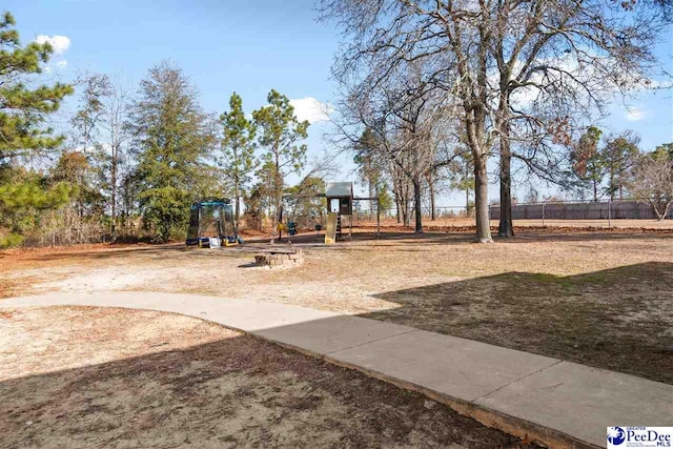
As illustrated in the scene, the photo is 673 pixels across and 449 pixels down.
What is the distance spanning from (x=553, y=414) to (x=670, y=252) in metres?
11.6

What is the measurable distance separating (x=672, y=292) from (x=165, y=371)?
7.48 metres

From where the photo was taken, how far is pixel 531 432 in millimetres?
2475

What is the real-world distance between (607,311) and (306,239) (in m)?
18.9

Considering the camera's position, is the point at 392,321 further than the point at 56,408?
Yes

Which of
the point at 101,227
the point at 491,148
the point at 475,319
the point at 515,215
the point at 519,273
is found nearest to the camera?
the point at 475,319

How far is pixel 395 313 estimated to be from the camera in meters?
5.81

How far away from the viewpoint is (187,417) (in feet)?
9.82

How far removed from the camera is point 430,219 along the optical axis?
41.2 m

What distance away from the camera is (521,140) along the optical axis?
12977mm

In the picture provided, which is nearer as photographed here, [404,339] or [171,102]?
[404,339]

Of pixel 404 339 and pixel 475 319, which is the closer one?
pixel 404 339

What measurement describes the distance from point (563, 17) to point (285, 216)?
24.9 metres

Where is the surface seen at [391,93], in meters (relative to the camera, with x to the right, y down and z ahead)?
(2.05, -4.88, 15.62)

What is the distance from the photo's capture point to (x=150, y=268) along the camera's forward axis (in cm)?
1222

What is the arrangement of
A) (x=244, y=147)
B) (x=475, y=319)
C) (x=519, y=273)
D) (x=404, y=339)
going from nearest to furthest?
(x=404, y=339) < (x=475, y=319) < (x=519, y=273) < (x=244, y=147)

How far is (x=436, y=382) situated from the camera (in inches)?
126

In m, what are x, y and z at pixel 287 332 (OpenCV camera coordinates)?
(-0.56, 1.25, 4.86)

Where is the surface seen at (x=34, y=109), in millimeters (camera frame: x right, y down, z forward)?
(-7927, -3005, 11039)

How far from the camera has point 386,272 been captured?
9.80 meters

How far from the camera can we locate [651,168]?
2984 cm

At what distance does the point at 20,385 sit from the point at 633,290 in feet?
27.6

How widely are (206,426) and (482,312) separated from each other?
4.08 metres
